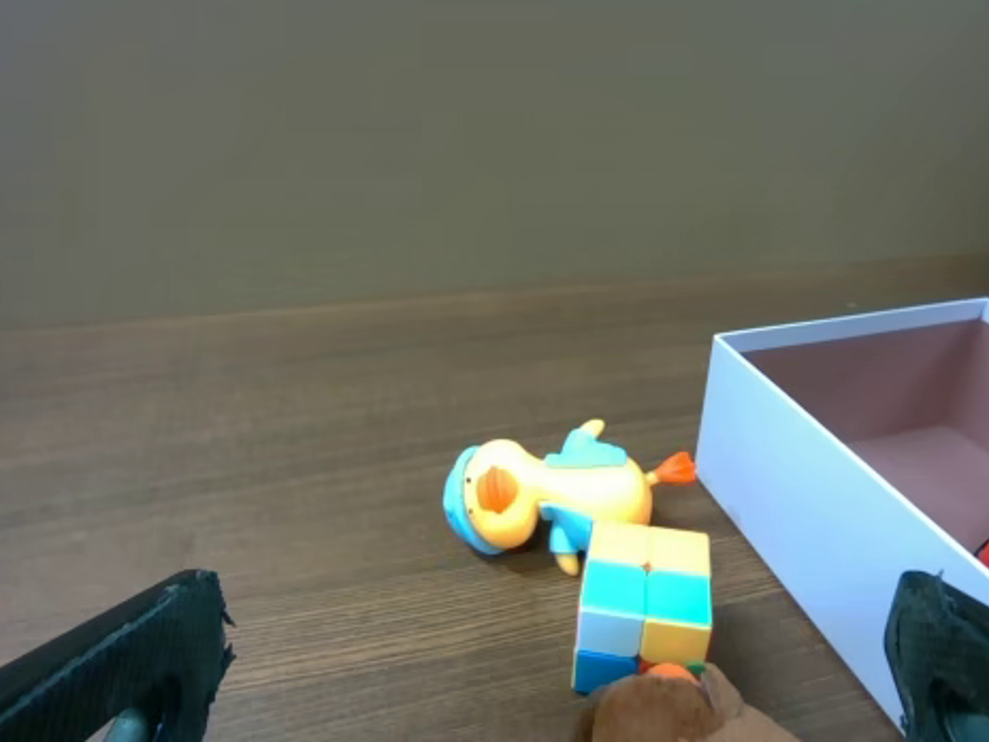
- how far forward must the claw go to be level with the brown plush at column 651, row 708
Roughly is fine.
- 3 inches.
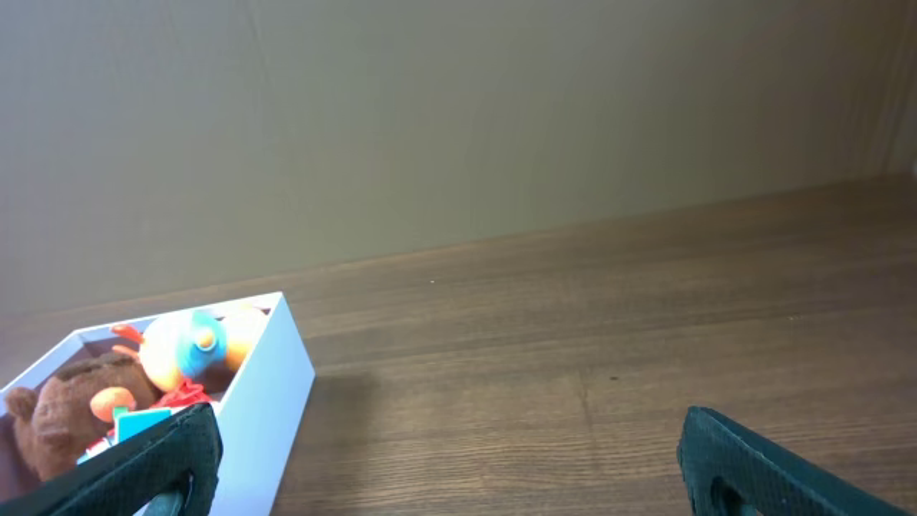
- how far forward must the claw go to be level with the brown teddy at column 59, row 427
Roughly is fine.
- 6 inches.
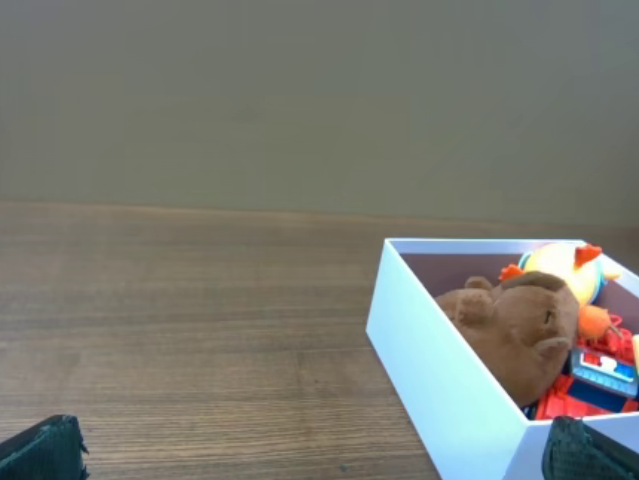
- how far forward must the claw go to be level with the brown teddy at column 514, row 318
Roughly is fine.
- 7 inches.
